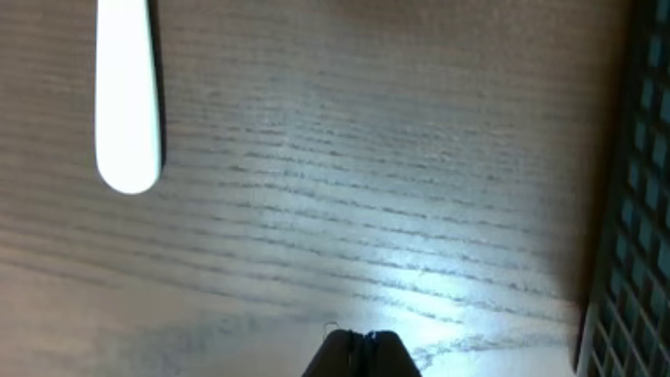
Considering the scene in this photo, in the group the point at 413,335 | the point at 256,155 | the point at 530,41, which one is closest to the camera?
the point at 530,41

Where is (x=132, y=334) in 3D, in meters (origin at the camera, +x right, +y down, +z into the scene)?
(-0.081, 0.058, 0.234)

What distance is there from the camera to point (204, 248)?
0.216 m

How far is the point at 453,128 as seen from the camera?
0.627 feet

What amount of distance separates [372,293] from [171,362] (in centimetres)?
8.9

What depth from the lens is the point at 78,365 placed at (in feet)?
0.794

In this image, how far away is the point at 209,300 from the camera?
0.225 m

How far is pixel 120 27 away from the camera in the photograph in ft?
0.597

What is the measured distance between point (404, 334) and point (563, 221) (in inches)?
2.92

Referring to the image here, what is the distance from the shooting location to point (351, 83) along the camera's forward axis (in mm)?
188

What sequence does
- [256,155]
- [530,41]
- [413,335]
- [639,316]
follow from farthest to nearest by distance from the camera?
[413,335] > [256,155] > [530,41] > [639,316]

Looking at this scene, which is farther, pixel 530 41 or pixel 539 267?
pixel 539 267

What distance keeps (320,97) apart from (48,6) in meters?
0.094

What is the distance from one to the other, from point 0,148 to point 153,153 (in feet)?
0.192

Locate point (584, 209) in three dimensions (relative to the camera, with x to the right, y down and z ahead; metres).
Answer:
(0.088, 0.007, 0.198)

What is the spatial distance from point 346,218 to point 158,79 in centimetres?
8.1

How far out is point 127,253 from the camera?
0.721 ft

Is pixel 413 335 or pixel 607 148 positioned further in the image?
pixel 413 335

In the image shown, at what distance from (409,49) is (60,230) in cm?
14.6

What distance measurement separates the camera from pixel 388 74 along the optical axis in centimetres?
18.6

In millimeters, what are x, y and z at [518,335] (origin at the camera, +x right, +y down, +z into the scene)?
(71, 57, 220)

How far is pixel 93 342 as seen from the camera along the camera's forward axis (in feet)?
0.777

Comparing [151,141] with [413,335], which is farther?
[413,335]
